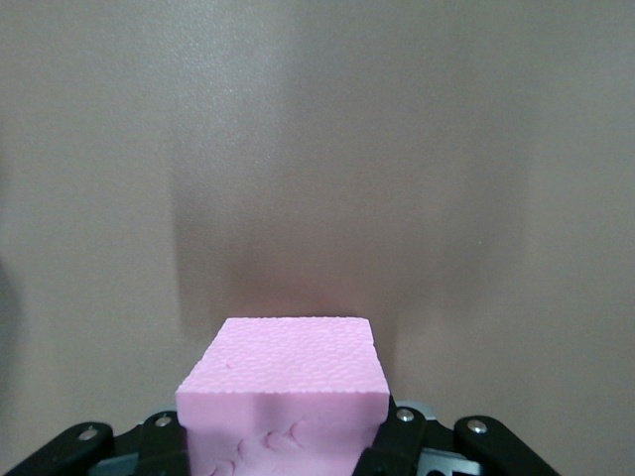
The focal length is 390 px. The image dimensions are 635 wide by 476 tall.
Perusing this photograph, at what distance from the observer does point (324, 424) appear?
0.102 meters

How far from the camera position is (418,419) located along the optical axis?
4.34 inches

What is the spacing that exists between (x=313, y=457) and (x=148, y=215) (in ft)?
0.361

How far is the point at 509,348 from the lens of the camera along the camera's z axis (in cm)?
16.9

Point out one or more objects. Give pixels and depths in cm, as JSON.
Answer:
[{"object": "pink block", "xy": [287, 383], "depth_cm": 10.5}]

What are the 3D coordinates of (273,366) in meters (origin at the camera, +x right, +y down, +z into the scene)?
(-0.014, 0.038, 0.115)

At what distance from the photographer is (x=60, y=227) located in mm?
156

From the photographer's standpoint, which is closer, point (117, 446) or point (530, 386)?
point (117, 446)

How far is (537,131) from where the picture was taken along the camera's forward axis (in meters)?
0.155

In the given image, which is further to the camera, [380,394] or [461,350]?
[461,350]

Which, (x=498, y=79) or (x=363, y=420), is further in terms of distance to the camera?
(x=498, y=79)

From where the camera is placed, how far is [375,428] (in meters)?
0.103

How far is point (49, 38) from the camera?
14.5 centimetres

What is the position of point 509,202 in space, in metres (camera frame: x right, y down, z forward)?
(0.079, -0.015, 0.159)

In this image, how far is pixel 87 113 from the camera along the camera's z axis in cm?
15.0

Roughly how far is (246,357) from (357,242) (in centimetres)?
6.6

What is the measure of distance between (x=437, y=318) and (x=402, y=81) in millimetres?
99

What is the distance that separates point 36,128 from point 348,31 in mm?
128
